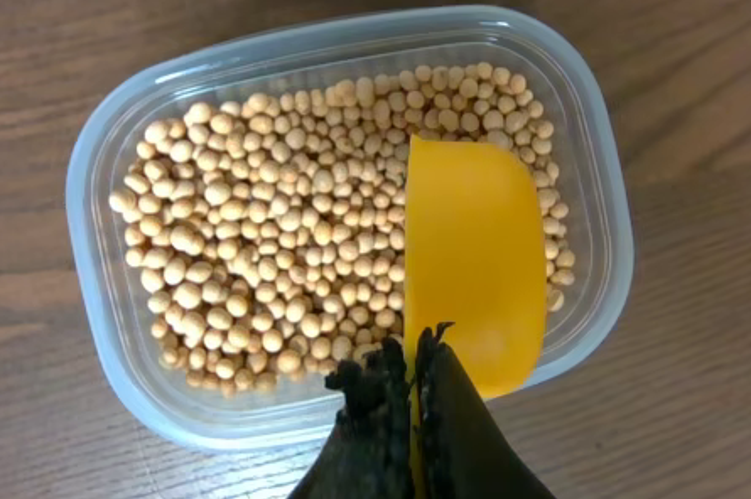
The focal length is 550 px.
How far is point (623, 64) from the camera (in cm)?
24.1
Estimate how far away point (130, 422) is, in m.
0.223
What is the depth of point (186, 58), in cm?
15.6
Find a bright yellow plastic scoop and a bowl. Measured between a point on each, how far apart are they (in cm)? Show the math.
Bright yellow plastic scoop: pixel (475, 235), depth ≈ 11.3 cm
Bowl: pixel (297, 58), depth ≈ 16.3 cm
Gap across the image ≈ 6.7 cm
Depth gap = 16.3 − 11.3 = 5.0 cm
Straight-line distance = √(gap across the image² + depth gap²) = √(6.7² + 5.0²) = 8.4 cm
